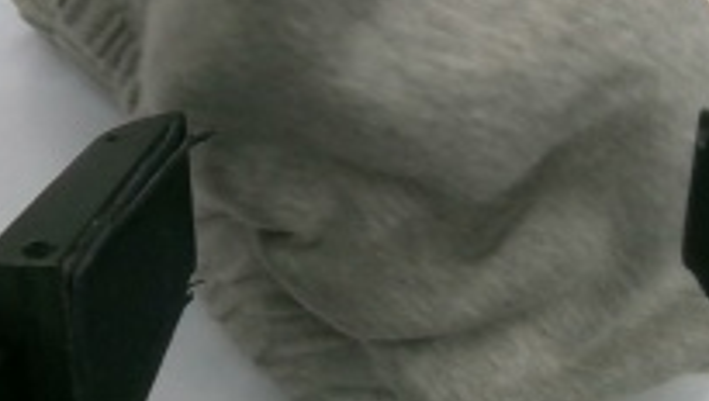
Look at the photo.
[request] Depth of the spot at [115, 229] from the viewer?
(1) 2 inches (2) 3 inches
[reply] 2
[request] Of the spot at [326, 160] and the spot at [513, 361], is the latter farther from the camera?
(1) Yes (2) No
[reply] 1
[request] camera to the spot at [648, 164] distance pls
(1) 9 inches (2) 17 inches (3) 32 inches (4) 5 inches
[reply] 4
[request] Work out which of the spot at [29, 195] and the spot at [25, 385] is closer to the camera.
(1) the spot at [29, 195] (2) the spot at [25, 385]
[reply] 2
[request] The spot at [160, 178] is less than 5 inches from camera, true?
(1) Yes (2) No
[reply] 1
